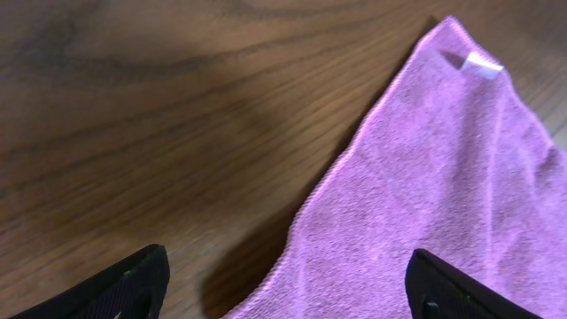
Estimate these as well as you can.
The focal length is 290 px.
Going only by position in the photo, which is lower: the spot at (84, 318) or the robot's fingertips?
the spot at (84, 318)
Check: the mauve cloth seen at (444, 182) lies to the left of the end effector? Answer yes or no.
no
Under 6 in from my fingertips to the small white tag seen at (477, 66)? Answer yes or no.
no
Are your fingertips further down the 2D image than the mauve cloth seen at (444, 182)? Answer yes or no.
yes
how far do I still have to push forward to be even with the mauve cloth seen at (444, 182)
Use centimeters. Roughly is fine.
9 cm
